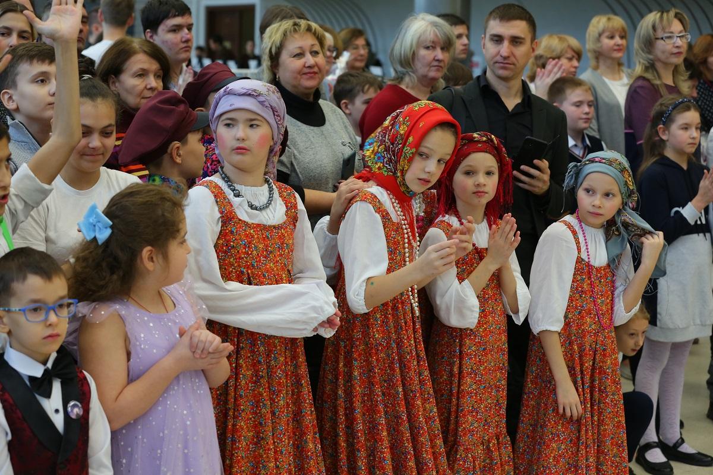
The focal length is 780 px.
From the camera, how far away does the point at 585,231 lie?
9.88 feet

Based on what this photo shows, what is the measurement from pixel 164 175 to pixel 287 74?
81 centimetres

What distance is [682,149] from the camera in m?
3.73

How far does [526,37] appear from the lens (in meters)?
3.32

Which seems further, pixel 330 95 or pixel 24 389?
pixel 330 95

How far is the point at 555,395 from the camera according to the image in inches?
116

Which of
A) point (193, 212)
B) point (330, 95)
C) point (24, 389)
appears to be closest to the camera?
point (24, 389)

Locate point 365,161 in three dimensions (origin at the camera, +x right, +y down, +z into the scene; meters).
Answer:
(0.04, -0.29, 3.04)

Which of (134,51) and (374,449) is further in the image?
(134,51)

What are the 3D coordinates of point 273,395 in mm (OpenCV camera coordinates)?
(-248, 468, 2320)

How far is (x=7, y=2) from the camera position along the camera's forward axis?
3.35m

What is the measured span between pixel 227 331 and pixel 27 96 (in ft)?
3.36

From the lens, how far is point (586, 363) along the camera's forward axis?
9.71 ft

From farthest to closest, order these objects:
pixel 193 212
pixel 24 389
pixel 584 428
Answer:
pixel 584 428
pixel 193 212
pixel 24 389

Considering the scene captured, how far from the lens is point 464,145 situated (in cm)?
282

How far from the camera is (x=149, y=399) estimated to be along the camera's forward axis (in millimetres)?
1951

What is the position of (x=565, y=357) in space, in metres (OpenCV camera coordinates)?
(0.80, 0.45, 2.97)

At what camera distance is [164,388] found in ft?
6.53

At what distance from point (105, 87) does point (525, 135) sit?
1683 millimetres

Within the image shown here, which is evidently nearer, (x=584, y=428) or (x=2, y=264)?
(x=2, y=264)

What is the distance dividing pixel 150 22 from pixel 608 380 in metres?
2.90

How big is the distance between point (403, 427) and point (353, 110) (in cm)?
248

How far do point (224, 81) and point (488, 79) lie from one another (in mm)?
1100
